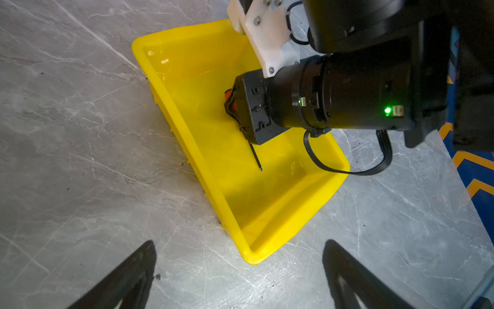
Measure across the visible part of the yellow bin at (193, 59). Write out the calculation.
Real size ≈ 24.7 cm
Edges: (161, 31), (302, 227)
Size in the image = √((302 - 161)² + (227 - 31)²) = 241 px
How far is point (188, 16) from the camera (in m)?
0.300
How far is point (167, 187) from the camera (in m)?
0.217
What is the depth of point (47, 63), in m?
0.210
